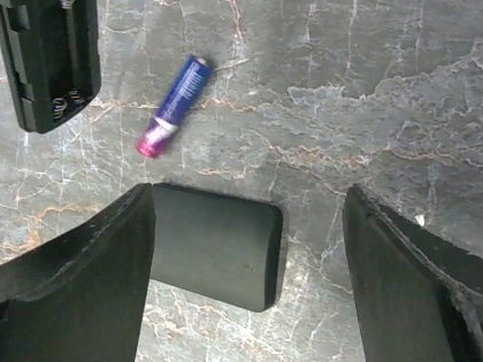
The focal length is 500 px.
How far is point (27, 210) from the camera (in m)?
0.24
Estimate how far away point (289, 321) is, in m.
0.17
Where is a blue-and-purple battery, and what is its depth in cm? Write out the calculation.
Position in the image: (197, 71)
Edge pixels: (145, 156), (204, 59)
Apparent span = √((204 - 145)² + (156 - 59)²) = 114 px
Physical span ≈ 4.6 cm
Depth = focal length · physical span / apparent span = 500 · 4.6 / 114 = 20.2 cm
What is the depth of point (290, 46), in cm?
17.4
